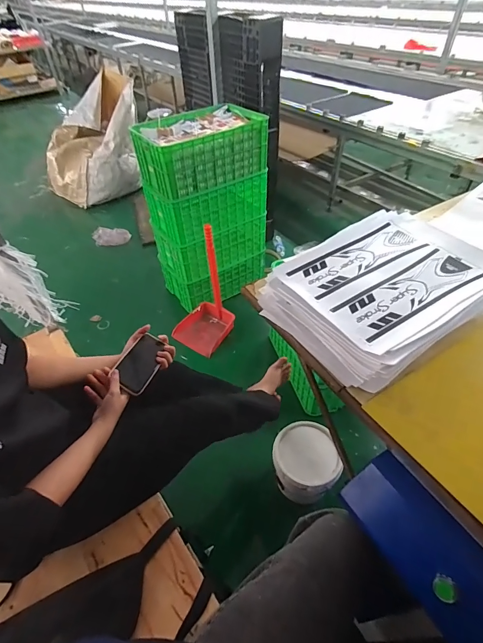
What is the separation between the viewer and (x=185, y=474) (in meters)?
2.110

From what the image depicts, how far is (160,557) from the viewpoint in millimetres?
603

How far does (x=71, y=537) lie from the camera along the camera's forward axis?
1.918ft

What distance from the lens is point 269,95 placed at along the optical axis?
2.145 metres

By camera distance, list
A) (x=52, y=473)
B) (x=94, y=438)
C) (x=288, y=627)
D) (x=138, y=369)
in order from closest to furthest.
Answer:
1. (x=288, y=627)
2. (x=52, y=473)
3. (x=94, y=438)
4. (x=138, y=369)

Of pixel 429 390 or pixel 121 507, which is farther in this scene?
pixel 121 507

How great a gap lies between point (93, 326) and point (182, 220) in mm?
880

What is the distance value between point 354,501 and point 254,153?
1703 millimetres

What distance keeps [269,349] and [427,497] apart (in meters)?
1.472

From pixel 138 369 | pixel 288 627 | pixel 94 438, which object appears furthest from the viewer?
pixel 138 369

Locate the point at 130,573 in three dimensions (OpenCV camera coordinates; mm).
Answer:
(-197, 446, 572)

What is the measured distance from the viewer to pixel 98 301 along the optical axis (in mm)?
2231

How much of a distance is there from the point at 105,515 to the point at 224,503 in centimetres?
153.9

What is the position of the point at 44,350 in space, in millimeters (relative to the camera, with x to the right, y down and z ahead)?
(-585, 87, 988)

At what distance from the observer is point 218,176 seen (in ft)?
5.706

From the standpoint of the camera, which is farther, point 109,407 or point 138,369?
point 138,369

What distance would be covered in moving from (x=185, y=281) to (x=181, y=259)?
14.1 cm

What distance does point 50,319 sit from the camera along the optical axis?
992 millimetres

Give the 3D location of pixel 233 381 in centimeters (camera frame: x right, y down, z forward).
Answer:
(-4.7, 34.1, 190.8)

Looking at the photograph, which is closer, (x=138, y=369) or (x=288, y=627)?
(x=288, y=627)

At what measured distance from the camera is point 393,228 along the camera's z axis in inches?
27.78

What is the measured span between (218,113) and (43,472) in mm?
1964

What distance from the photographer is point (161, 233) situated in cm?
199.0
